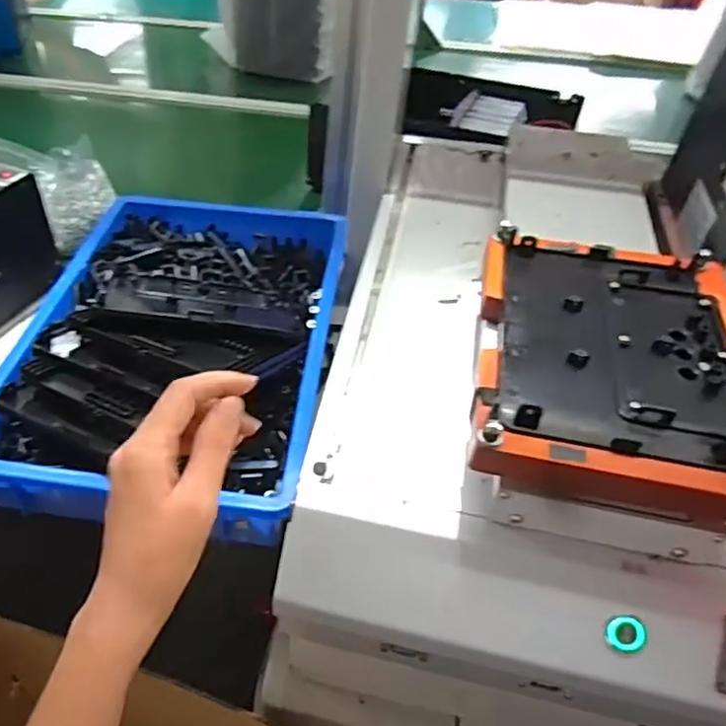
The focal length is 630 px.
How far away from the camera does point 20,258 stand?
678mm

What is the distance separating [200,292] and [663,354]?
414 millimetres

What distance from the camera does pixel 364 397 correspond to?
0.456 m

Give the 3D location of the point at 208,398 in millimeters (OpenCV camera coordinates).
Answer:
(-87, 21, 342)

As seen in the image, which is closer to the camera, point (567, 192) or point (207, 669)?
point (567, 192)

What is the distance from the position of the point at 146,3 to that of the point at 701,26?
1391 millimetres

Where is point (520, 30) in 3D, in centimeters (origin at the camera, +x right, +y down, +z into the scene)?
(33.3, -73.2, 156.0)

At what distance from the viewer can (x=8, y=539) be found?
958 mm

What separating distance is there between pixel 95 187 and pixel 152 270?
0.769ft

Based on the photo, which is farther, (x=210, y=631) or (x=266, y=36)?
(x=266, y=36)

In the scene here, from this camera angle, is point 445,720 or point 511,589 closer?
point 511,589

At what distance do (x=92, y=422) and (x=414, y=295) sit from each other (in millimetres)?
288

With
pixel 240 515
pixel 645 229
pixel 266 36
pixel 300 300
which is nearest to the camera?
pixel 240 515

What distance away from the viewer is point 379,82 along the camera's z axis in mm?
609

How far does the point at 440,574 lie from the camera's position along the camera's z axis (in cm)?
36.9

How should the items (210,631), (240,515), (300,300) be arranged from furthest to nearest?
(210,631), (300,300), (240,515)

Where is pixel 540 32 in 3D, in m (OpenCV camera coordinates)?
(0.370, -0.715, 1.540)

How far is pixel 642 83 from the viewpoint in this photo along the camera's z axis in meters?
1.427

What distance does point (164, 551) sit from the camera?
0.989ft

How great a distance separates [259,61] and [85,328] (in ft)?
3.229

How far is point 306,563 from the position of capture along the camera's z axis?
1.211 feet

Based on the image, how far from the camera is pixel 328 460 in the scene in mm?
406

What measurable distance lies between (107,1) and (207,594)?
1.756m
